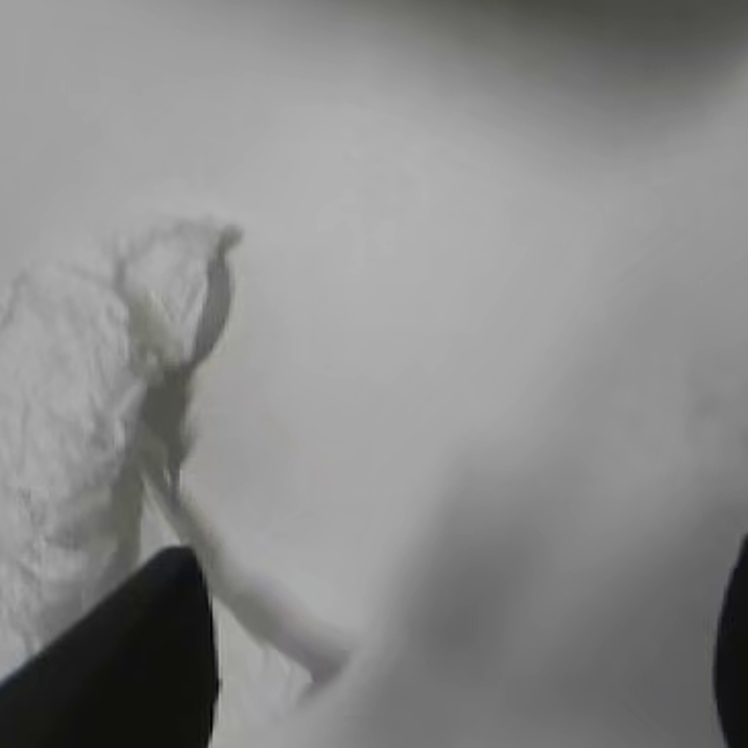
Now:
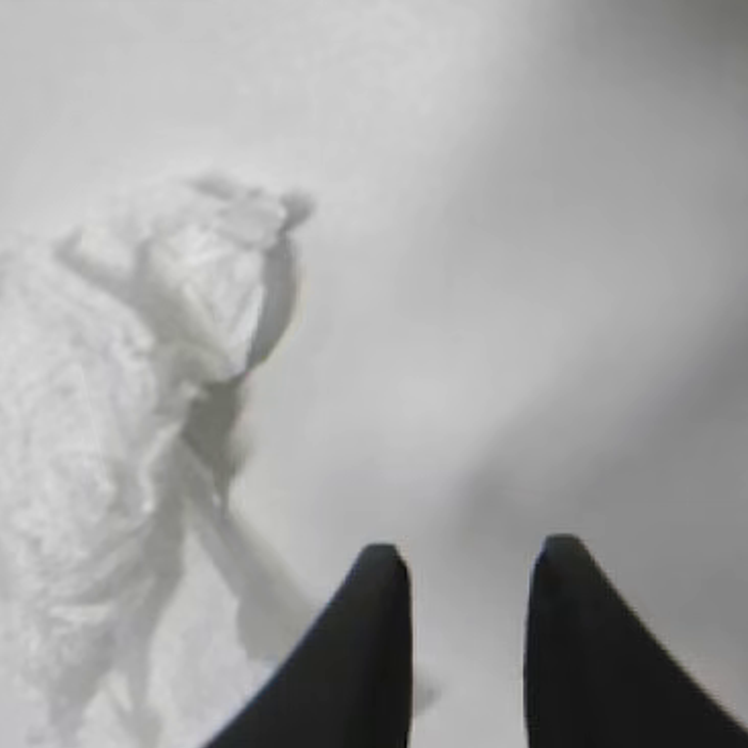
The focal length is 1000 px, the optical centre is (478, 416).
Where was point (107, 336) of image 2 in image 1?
[92, 317]
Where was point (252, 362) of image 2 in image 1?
[199, 353]
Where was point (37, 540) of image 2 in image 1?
[26, 494]
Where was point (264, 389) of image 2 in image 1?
[208, 383]
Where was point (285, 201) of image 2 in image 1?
[224, 227]
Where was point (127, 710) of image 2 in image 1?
hidden
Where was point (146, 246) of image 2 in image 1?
[123, 262]
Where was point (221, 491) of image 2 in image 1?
[173, 471]
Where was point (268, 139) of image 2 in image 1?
[212, 188]
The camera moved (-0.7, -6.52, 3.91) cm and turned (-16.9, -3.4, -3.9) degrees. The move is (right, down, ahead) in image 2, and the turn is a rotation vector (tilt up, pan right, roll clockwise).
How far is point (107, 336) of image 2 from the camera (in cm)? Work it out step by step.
Same point in image 1: (92, 317)
Lens distortion: small
Without the rotation = (92, 317) rotated by (16.9, 3.4, 3.9) degrees = (150, -20)
Disparity in y = -20 - 336 = -356 px
Pixels from centre = -20 - 416 = -436 px
Depth = (focal length * move down - pixels from centre * move ahead) / disparity = (1000 * (-6.52) - (-436) * 3.91) / (-356) = (-6520 - (-1704.76)) / (-356) = -4815.24 / (-356) = 13.5 cm
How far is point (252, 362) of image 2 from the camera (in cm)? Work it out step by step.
Same point in image 1: (199, 353)
Lens distortion: small
Without the rotation = (199, 353) rotated by (16.9, 3.4, 3.9) degrees = (261, 27)
Disparity in y = 27 - 362 = -335 px
Pixels from centre = 27 - 416 = -389 px
Depth = (focal length * move down - pixels from centre * move ahead) / disparity = (1000 * (-6.52) - (-389) * 3.91) / (-335) = (-6520 - (-1520.99)) / (-335) = -4999.01 / (-335) = 14.9 cm
